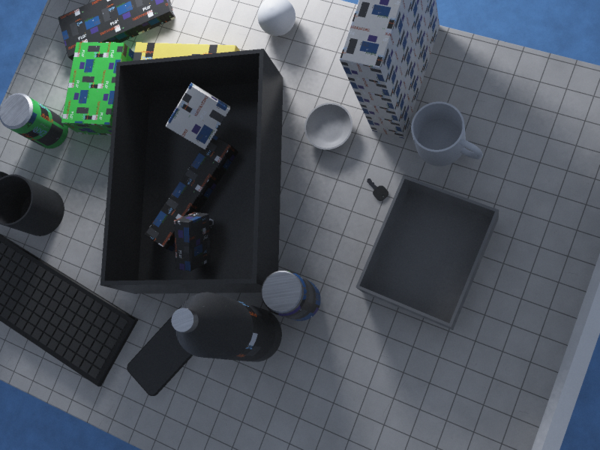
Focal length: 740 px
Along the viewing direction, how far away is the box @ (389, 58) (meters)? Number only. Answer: 0.99
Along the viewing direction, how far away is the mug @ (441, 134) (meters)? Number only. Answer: 1.21
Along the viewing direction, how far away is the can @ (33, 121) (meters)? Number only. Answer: 1.29
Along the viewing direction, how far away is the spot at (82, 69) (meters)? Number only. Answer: 1.34
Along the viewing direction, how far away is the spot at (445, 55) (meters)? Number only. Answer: 1.24
